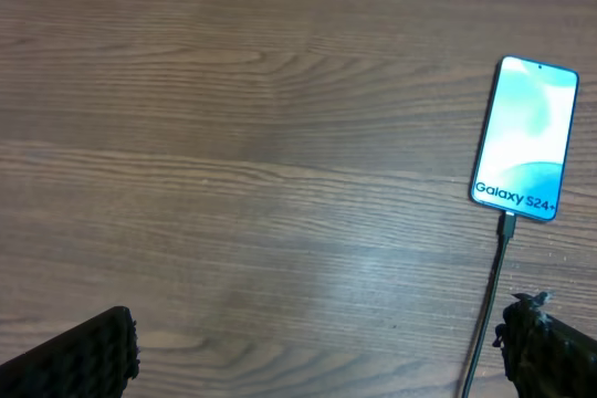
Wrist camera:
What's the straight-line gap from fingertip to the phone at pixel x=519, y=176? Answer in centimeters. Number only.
30.4
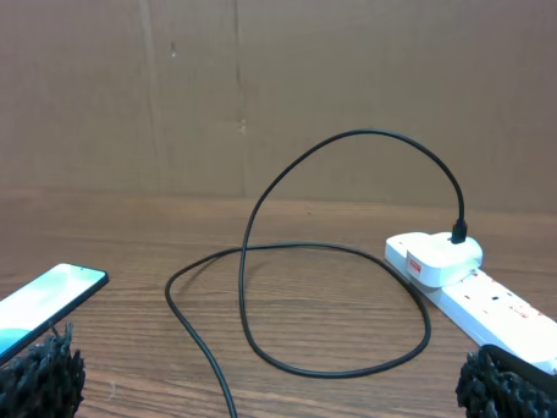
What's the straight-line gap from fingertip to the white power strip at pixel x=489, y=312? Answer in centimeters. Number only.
30.7
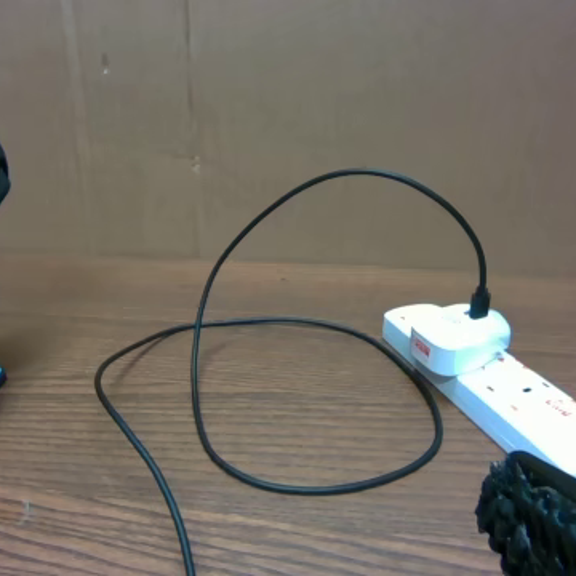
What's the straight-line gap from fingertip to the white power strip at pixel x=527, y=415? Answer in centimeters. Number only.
30.3
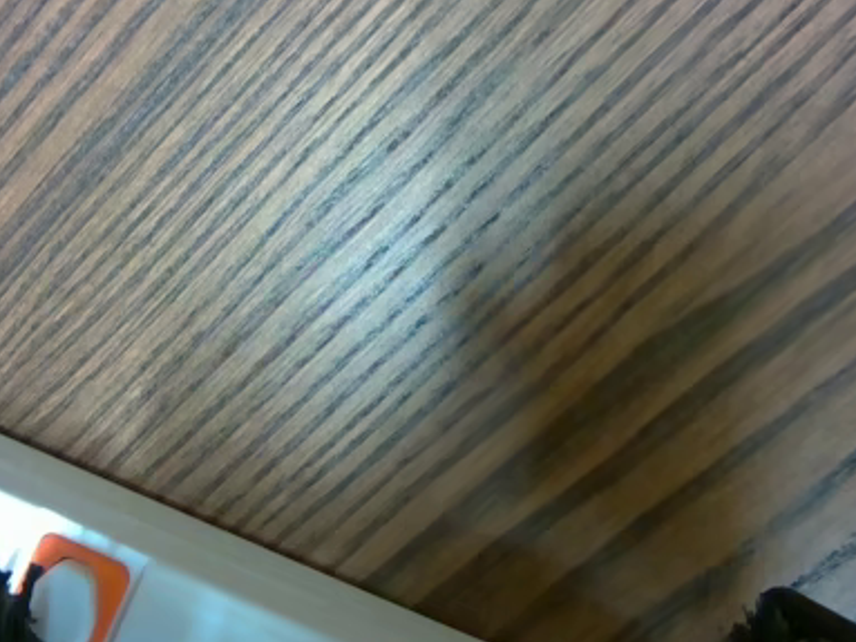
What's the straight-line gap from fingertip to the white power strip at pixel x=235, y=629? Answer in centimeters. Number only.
2.3
